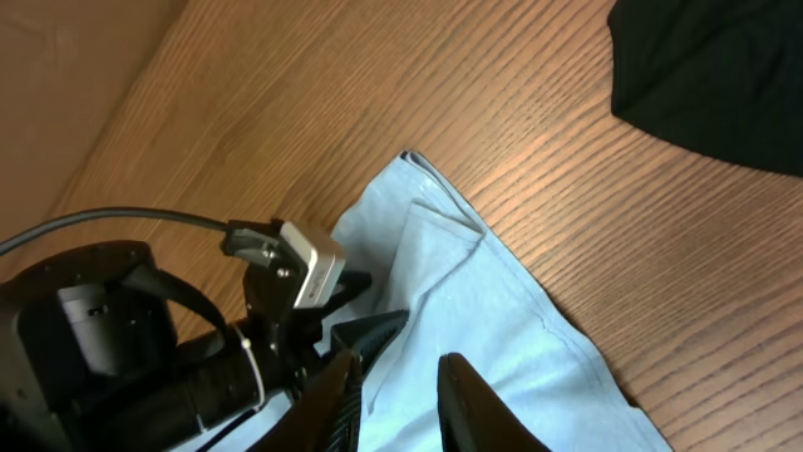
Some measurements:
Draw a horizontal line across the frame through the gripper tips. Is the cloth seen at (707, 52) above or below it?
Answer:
Above
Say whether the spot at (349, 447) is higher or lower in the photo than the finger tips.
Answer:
Lower
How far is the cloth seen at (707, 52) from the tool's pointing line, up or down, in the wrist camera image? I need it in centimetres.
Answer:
Up by 6.5 centimetres
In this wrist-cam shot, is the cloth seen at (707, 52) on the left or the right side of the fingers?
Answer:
Right
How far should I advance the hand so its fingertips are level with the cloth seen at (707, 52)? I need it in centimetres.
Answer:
~20.4 centimetres
